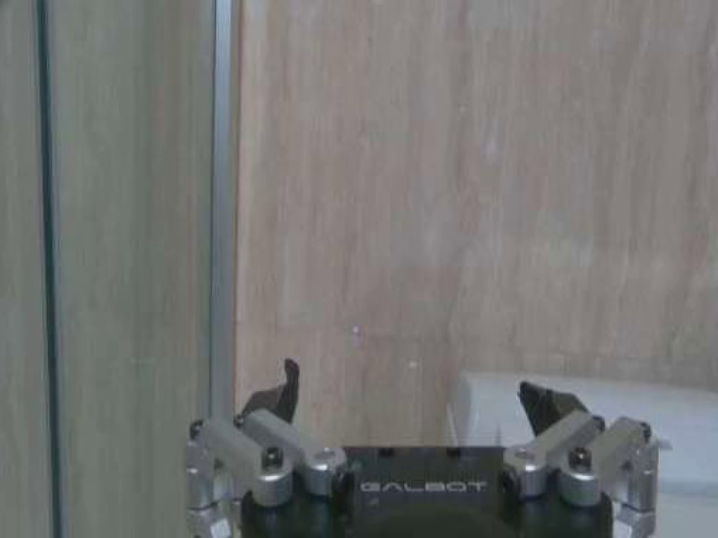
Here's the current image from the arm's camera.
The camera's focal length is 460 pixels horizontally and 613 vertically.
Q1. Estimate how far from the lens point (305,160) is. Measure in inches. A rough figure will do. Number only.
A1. 28

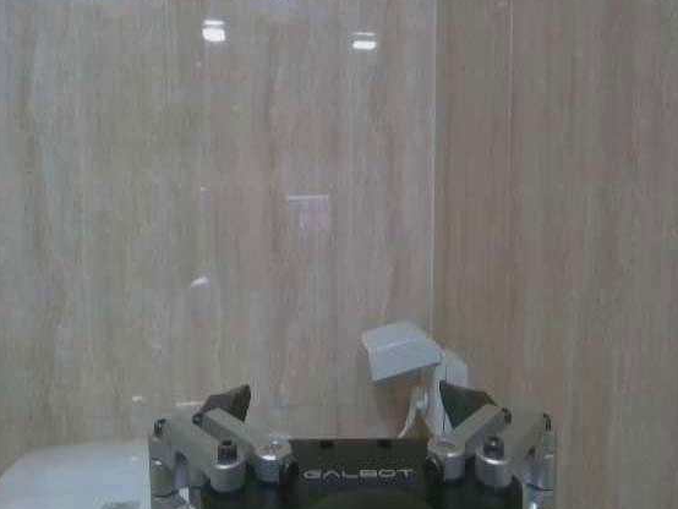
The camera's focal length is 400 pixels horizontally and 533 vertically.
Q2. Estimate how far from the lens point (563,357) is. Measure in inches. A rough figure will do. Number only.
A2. 14

